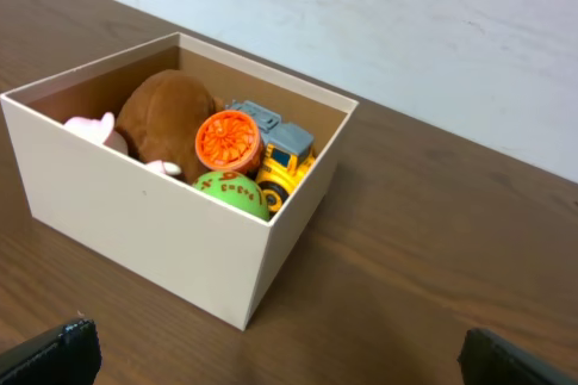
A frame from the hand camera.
**In 3D, how far are the fingertips from the pink toy at pixel (98, 129) in mm? Roughly is fine.**
233 millimetres.

**How far to the side of the end effector does the plush at pixel (169, 105) lie in mm? Roughly is fine.**
Left 85 millimetres.

**Tell me the distance from the viewpoint to the plush at pixel (169, 105). (Unit: mm) Roughly is fine.**
302 millimetres.

